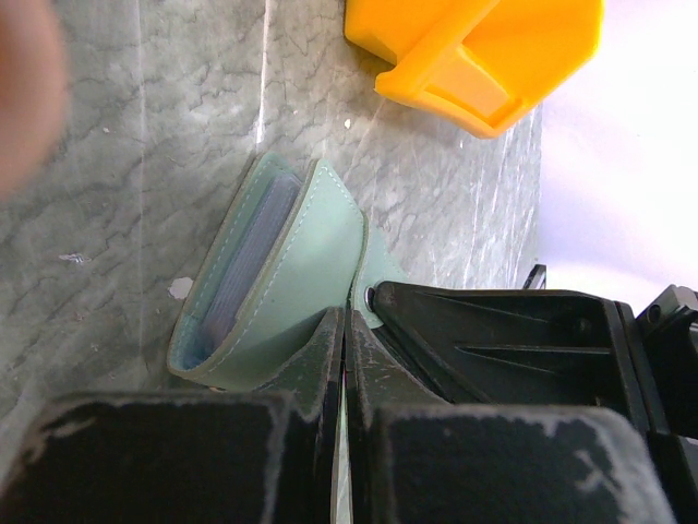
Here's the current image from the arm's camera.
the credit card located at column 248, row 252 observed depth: 136 millimeters
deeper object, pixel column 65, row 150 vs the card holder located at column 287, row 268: the card holder located at column 287, row 268
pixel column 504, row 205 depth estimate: 396 millimeters
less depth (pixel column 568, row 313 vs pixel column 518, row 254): pixel column 568, row 313
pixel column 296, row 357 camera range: 97 millimeters
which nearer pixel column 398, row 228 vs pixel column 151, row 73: pixel column 151, row 73
